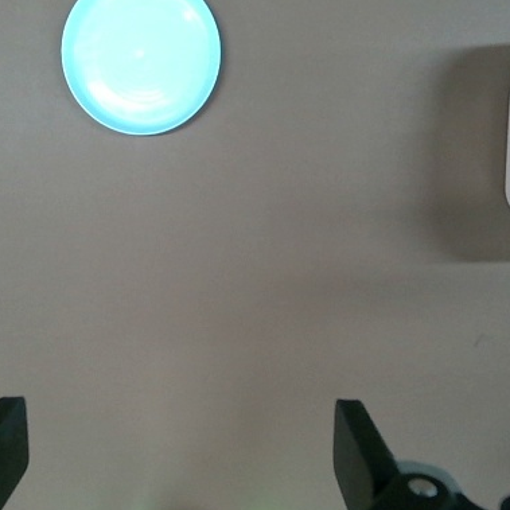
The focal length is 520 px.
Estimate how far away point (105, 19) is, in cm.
60.1
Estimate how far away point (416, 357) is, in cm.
66.7
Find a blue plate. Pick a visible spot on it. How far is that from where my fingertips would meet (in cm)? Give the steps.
Where the fingertips would meet: pixel (180, 429), depth ≈ 16.4 cm
Blue plate: pixel (141, 38), depth ≈ 60.5 cm
Ahead = object depth − fingertip depth = 60.5 − 16.4 = 44.1 cm
Right of the fingertips ≈ -7.2 cm
Down from the fingertips ≈ -28.7 cm
Distance = √(ahead² + right² + down²) = √(44.1² + (-7.2)² + (-28.7)²) = 53.1 cm
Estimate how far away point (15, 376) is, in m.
0.691
